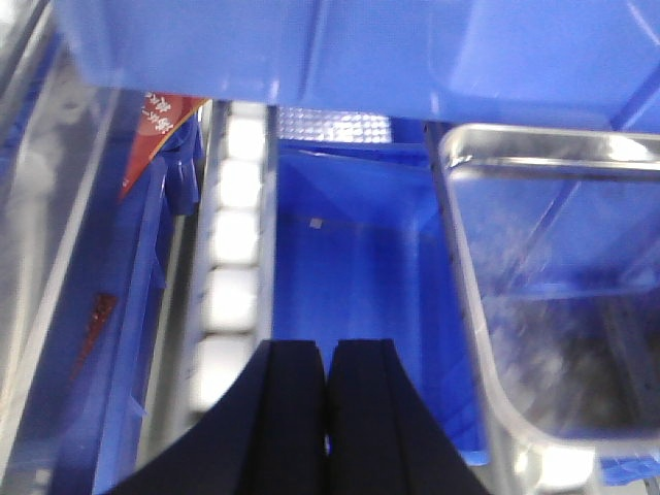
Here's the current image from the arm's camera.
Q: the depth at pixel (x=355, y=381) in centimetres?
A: 10.0 cm.
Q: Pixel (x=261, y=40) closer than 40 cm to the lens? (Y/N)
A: Y.
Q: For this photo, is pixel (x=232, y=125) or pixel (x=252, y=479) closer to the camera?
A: Pixel (x=252, y=479).
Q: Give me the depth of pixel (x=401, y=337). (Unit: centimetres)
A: 81.9 cm.
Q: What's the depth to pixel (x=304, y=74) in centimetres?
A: 26.1 cm.
